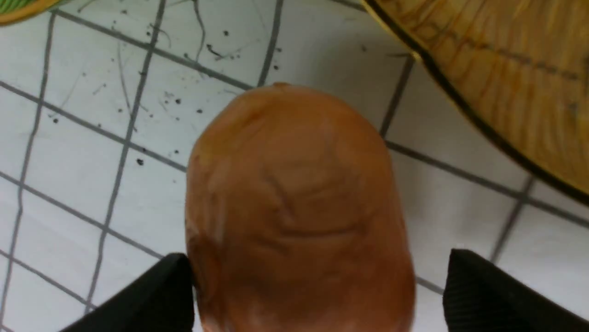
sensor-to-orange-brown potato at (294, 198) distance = 0.094 metres
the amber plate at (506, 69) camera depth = 0.125 metres
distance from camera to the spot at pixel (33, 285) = 0.200 metres
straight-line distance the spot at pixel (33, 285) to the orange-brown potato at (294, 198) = 0.172 metres
